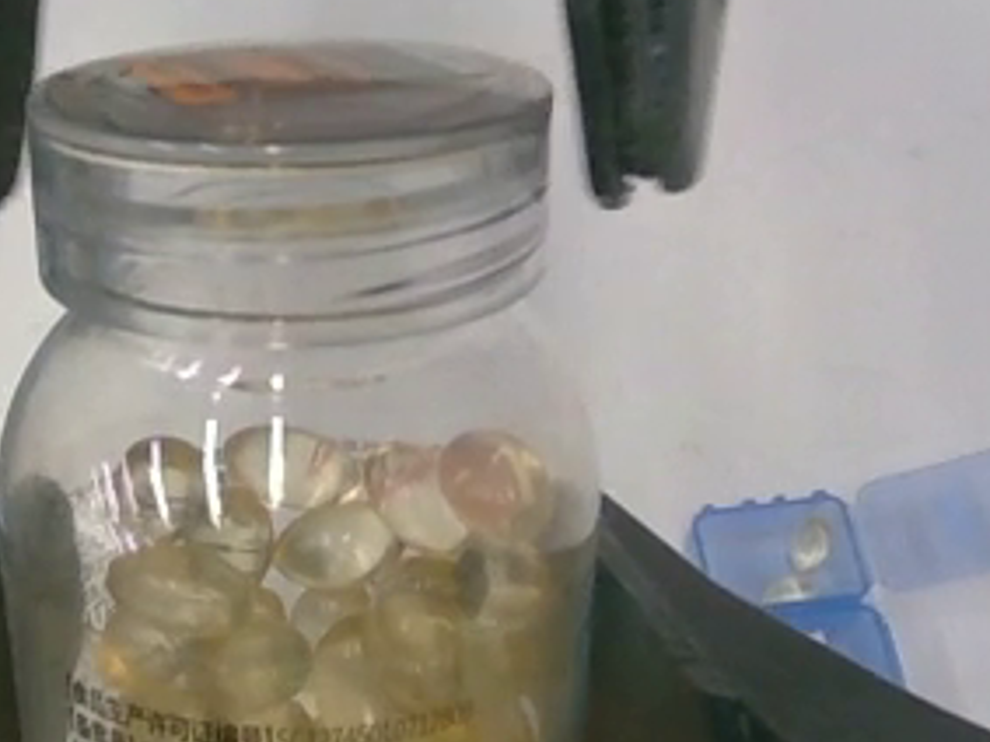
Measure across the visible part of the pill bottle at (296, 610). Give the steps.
Actual size ≈ 4.6 cm
Endpoints: (8, 610), (585, 610)
Size in pixels = 585 − 8 = 577 px
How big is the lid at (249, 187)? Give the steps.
Actual size ≈ 3.6 cm
Endpoints: (33, 187), (543, 187)
Size in pixels = 543 − 33 = 510 px
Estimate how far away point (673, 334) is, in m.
0.382
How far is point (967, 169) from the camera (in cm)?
39.9
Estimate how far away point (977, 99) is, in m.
0.411
